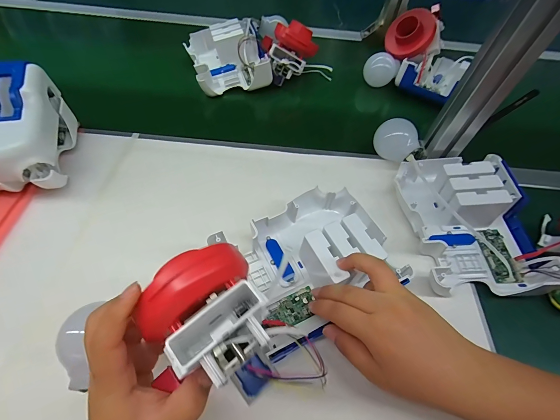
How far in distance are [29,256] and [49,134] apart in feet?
0.488

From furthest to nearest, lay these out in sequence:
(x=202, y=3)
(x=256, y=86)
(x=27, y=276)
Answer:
(x=202, y=3), (x=256, y=86), (x=27, y=276)

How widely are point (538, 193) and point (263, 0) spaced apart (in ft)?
6.677

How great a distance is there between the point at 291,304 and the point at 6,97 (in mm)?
402

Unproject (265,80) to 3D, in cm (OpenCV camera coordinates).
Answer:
(-2.7, -24.0, 52.0)

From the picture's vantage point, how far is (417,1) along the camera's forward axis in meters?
1.182

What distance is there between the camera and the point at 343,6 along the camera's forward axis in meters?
0.787

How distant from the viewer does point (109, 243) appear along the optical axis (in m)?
0.369

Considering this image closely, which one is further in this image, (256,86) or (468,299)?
(256,86)

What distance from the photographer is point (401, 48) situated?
1.830ft

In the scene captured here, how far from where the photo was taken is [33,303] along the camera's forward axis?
311mm

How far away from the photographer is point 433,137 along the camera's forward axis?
0.401m

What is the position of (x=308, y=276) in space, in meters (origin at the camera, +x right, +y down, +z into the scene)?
(0.032, 0.076, 0.317)

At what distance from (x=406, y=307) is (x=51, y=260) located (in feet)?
1.285

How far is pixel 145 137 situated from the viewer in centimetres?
44.8

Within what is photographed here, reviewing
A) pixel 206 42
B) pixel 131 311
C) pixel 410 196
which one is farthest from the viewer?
pixel 206 42

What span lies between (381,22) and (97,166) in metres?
0.692

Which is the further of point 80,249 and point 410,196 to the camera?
point 410,196

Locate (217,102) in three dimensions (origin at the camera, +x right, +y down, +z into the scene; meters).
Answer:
(-0.119, -0.205, 0.535)

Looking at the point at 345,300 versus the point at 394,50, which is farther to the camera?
the point at 394,50

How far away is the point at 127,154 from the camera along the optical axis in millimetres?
423

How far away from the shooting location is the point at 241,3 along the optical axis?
6.235 ft

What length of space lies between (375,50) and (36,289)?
31.34 inches
